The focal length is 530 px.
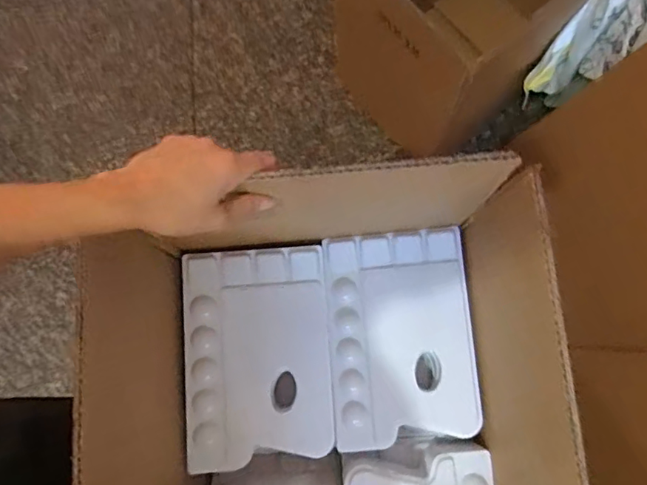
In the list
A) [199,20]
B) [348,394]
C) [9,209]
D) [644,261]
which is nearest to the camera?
[9,209]

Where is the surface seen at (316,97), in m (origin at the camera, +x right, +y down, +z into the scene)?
(-0.016, -0.368, 1.354)

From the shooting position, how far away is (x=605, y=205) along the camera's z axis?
97.0 centimetres

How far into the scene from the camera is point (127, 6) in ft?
4.578

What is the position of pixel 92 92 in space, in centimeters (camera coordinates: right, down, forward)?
(-60.3, -39.1, 140.9)

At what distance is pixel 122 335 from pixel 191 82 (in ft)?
3.126

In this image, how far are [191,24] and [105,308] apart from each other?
3.186 feet

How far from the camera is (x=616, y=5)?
920 mm

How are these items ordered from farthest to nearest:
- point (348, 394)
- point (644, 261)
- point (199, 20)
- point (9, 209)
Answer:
point (199, 20) > point (644, 261) > point (348, 394) > point (9, 209)

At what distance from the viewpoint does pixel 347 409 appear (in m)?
0.588

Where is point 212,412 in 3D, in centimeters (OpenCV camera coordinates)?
(-12.2, 18.8, 59.3)

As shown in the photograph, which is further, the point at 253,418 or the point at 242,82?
the point at 242,82

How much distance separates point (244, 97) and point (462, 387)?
3.338 ft

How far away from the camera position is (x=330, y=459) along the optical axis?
67.6 centimetres

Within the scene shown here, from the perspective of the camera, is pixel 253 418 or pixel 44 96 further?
pixel 44 96

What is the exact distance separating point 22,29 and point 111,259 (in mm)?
1070

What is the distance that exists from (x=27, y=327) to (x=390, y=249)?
1014mm

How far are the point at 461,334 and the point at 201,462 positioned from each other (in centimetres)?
31.5

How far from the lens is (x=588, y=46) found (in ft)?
3.313

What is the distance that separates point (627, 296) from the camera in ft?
2.919

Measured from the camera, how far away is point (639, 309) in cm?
86.3

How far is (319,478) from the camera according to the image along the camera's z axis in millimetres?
658

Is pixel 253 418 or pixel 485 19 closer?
pixel 253 418
